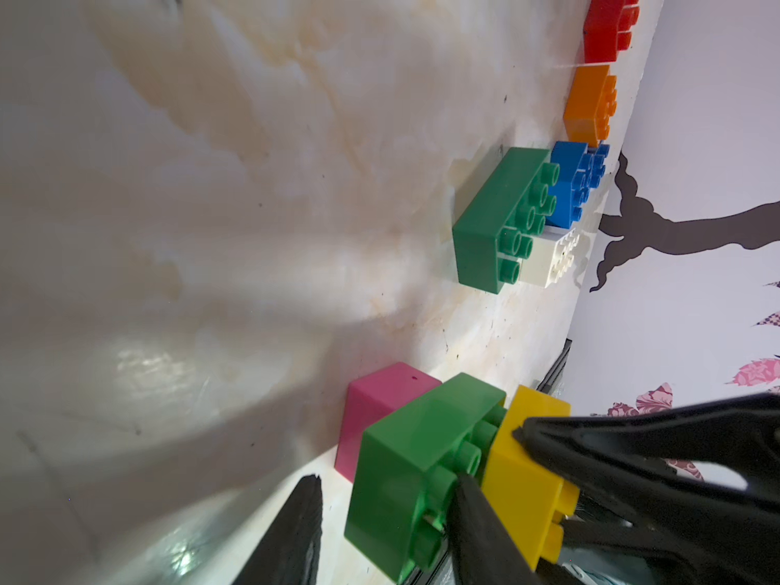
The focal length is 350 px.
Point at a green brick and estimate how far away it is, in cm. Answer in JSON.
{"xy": [507, 213], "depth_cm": 13.7}
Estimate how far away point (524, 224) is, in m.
0.146
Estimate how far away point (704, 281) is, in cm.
57.2
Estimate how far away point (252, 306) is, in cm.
7.3
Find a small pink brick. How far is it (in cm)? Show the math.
Pixel: (389, 388)
Edge pixels: (337, 447), (411, 366)
Size in pixels = √((411 - 337)² + (447 - 366)²) = 110 px
Real size ≈ 3.6 cm
Distance = focal length · real size / size in pixels = 350 · 3.6 / 110 = 11.5 cm
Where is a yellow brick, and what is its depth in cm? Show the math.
Pixel: (531, 499)
Edge pixels: (486, 463), (579, 494)
Size in pixels = √((579 - 486)² + (494 - 463)²) = 98 px
Real size ≈ 2.8 cm
Distance = focal length · real size / size in pixels = 350 · 2.8 / 98 = 10.0 cm
